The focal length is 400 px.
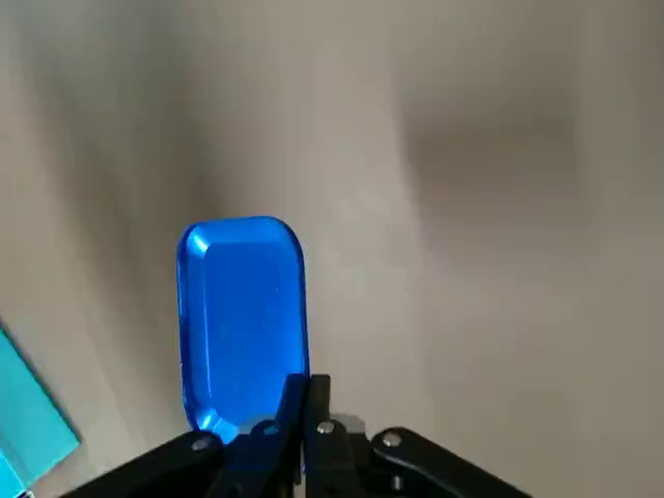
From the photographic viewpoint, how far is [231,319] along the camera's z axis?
16.8 cm

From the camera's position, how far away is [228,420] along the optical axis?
0.17 m

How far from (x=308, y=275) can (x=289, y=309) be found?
0.569 feet

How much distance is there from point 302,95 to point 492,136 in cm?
13.5

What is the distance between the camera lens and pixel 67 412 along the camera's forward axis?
1.838 ft

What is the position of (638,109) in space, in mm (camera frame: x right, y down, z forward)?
(152, -70, 198)

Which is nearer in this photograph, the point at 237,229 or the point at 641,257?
the point at 237,229

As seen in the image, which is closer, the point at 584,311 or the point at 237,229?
the point at 237,229

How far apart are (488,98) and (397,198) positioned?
8.4 cm

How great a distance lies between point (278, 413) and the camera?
12.0cm

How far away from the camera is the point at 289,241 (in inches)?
6.47

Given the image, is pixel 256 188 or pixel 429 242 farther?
pixel 256 188

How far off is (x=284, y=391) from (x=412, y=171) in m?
0.18

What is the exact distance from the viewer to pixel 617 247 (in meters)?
0.22

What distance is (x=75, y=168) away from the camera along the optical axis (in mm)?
464

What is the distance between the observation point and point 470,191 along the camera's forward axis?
0.829ft

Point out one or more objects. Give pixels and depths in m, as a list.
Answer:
- tray (243, 311): 0.167 m

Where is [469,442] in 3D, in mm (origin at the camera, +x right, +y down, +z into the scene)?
(108, 152, 316)
